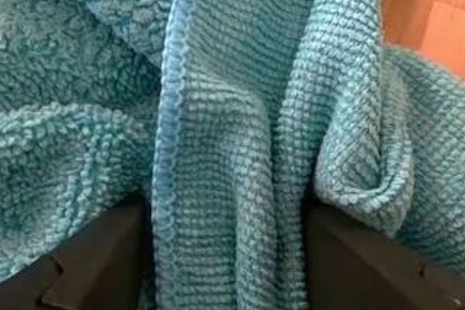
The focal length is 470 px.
tell me up or down in the wrist image to point at the teal towel at (82,92) Answer: up
If you want to line up with the teal towel at (82,92), is it a left or a right move? Answer: left
